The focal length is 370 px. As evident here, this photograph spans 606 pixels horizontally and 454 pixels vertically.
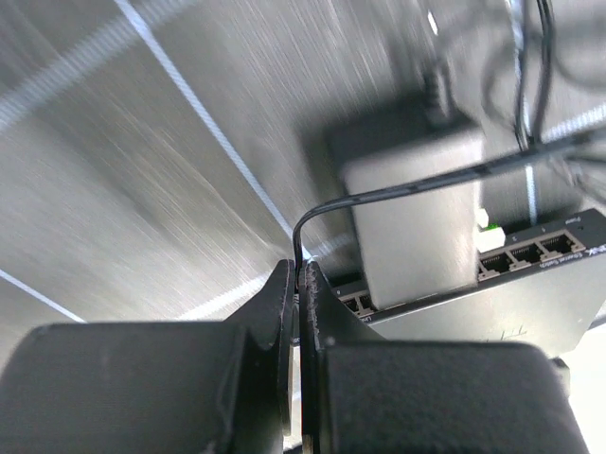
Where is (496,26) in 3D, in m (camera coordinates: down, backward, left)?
(-0.066, -0.121, -0.063)

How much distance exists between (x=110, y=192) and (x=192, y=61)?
0.184 feet

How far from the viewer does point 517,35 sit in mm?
124

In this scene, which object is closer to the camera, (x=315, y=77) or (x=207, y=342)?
(x=207, y=342)

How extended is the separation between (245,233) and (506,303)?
131mm

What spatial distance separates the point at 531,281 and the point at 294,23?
152 millimetres

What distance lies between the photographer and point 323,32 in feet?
0.37

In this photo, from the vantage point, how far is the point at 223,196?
14.1cm

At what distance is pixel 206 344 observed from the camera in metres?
0.04

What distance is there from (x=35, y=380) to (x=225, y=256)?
12.9 cm

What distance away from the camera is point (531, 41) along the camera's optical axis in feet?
0.41

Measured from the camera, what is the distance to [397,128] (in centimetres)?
12.7

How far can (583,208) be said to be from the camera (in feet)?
0.60

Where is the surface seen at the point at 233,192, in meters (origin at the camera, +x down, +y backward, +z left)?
(-0.013, -0.141, 0.027)

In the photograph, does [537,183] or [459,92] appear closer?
[459,92]

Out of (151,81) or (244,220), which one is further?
(244,220)

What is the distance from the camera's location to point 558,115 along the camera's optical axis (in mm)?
147

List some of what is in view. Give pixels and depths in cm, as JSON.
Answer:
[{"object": "switch", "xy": [540, 284], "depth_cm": 17.5}]
